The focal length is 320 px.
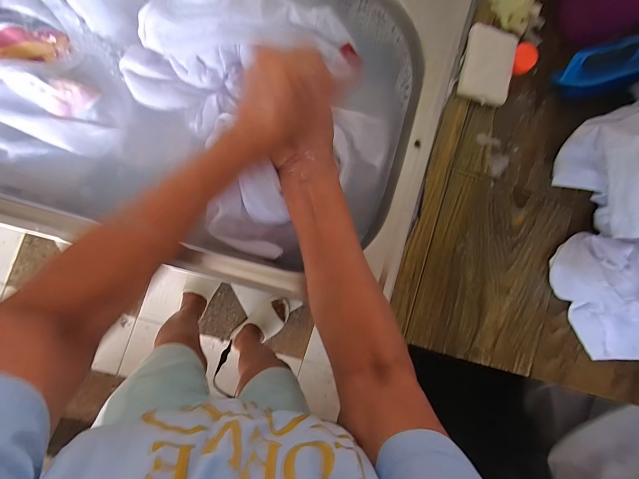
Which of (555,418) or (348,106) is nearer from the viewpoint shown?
(348,106)

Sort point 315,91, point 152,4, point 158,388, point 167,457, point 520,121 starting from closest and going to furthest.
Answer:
point 167,457 < point 315,91 < point 152,4 < point 520,121 < point 158,388

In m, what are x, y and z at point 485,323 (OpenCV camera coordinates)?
(0.205, 0.104, 0.391)

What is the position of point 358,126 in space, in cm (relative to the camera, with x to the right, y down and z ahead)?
(4.8, -14.0, 39.2)

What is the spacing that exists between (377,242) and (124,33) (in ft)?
1.17

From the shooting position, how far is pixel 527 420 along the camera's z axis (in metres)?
0.86

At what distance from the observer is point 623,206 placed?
31.6 centimetres

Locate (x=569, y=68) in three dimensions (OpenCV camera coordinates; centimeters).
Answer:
(28.8, -19.6, 36.4)

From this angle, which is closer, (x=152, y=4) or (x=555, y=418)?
(x=152, y=4)

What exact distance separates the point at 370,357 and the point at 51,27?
46.3 centimetres

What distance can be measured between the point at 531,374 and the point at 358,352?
260 mm

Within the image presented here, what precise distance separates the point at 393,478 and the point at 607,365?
15.62 inches

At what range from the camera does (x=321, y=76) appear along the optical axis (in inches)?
10.20

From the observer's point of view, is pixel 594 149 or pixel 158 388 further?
pixel 158 388

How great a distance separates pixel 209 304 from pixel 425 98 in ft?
3.22

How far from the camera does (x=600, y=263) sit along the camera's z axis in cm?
36.4

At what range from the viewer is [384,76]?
0.40 m

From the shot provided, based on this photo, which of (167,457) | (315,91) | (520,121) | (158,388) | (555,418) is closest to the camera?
(167,457)

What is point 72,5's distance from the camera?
324 mm

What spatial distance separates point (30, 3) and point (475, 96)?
1.591ft

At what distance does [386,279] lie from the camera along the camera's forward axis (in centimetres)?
36.1

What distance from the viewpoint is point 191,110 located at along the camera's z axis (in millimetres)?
359

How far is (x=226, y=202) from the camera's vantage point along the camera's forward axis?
35.1cm
